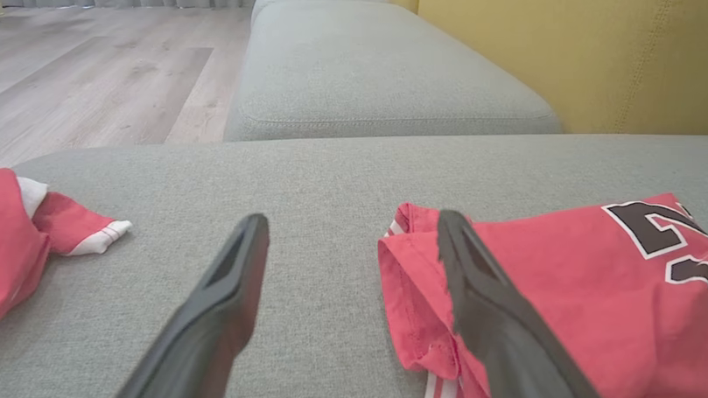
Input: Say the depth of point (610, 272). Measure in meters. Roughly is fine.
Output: approx. 0.25 meters
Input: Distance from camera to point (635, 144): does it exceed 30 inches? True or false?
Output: false
